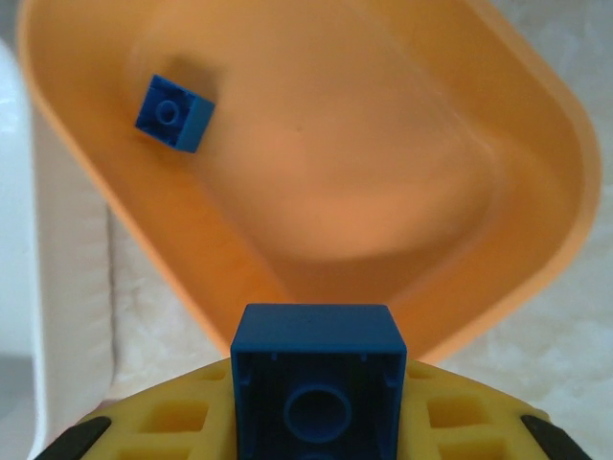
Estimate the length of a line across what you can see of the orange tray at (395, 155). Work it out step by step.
Actual span ≈ 20.0 cm
Opposite edges: (94, 181), (600, 181)
Span in the image = 600 − 94 = 506 px
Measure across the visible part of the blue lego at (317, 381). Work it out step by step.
Actual span ≈ 3.0 cm
Opposite edges: (234, 381), (403, 381)
Span in the image = 403 − 234 = 169 px
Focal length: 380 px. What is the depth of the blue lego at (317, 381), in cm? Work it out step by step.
Distance from the camera = focal length × actual span ÷ span in the image = 380 × 3.0 ÷ 169 = 6.7 cm
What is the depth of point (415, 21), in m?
0.176
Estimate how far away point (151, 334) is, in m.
0.245
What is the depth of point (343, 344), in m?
0.067
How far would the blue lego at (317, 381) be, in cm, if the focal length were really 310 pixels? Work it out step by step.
Distance from the camera = focal length × actual span ÷ span in the image = 310 × 3.0 ÷ 169 = 5.5 cm
